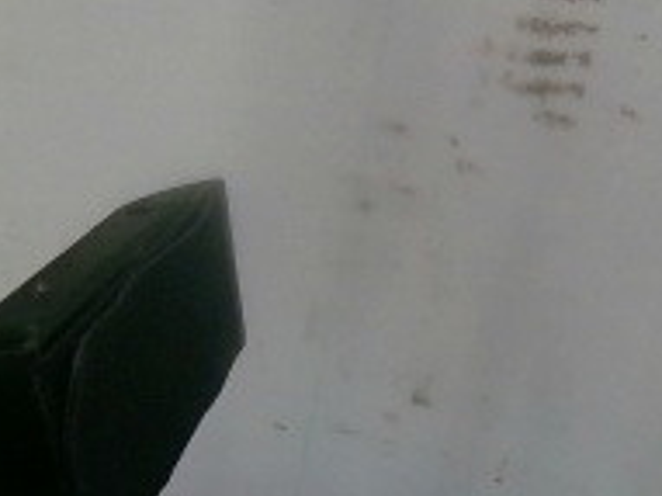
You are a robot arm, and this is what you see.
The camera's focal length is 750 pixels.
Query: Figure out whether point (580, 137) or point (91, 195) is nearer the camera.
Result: point (580, 137)
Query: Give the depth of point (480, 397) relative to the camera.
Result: about 28.0 centimeters
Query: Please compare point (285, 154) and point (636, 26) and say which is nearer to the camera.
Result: point (636, 26)
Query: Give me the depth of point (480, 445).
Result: about 28.3 centimeters
